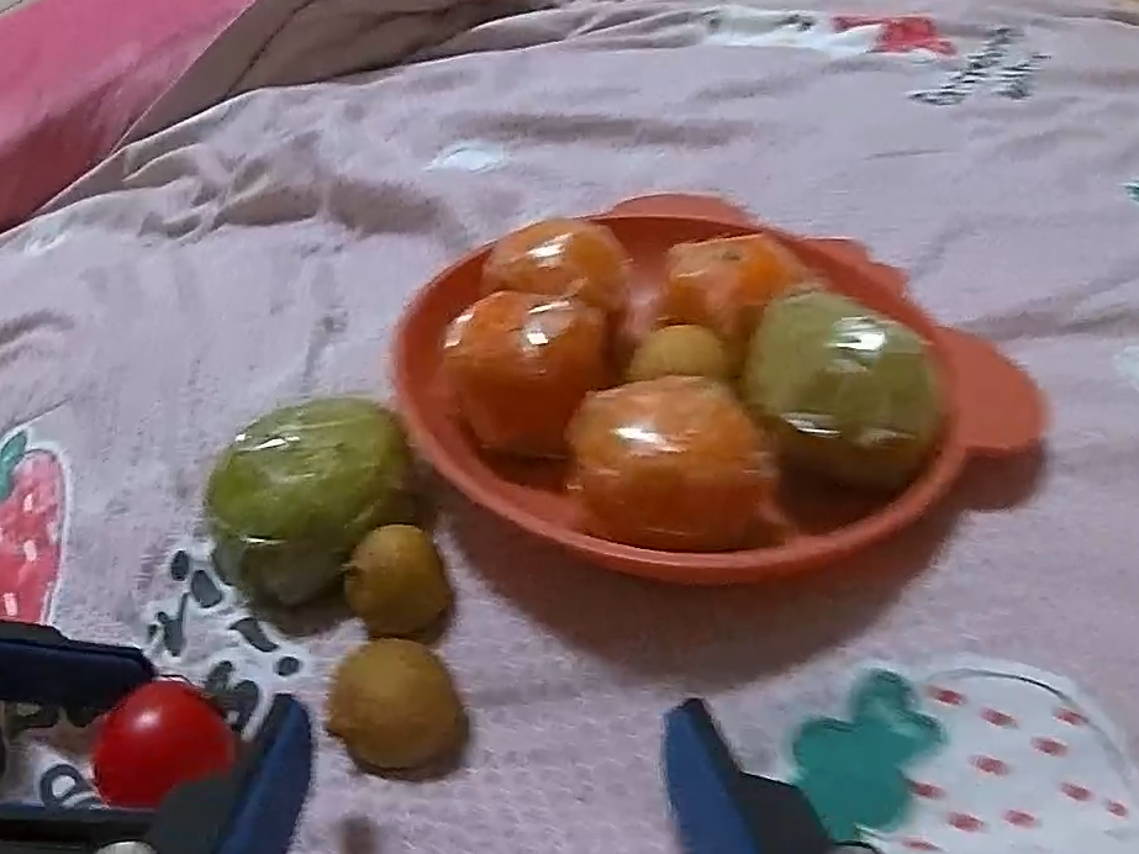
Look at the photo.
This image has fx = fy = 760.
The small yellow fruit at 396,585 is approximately 2.2 cm in width.
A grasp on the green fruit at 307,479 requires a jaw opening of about 5.3 cm.
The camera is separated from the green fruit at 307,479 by 16.5 cm.
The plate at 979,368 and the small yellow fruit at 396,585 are 14.2 cm apart.
